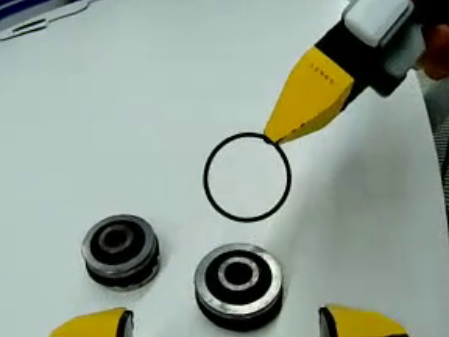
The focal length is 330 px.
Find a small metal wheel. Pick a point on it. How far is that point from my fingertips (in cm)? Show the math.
Where the fingertips would meet: at (231, 314), depth ≈ 11.6 cm
Small metal wheel: at (239, 278), depth ≈ 14.9 cm
Forward = object depth - fingertip depth = 14.9 - 11.6 = 3.3 cm
Right of the fingertips ≈ 0.5 cm
Down from the fingertips ≈ -0.2 cm
Total distance = √(forward² + right² + down²) = √(3.3² + 0.5² + (-0.2)²) = 3.3 cm
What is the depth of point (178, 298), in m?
0.161
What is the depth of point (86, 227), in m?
0.204
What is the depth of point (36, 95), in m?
0.388
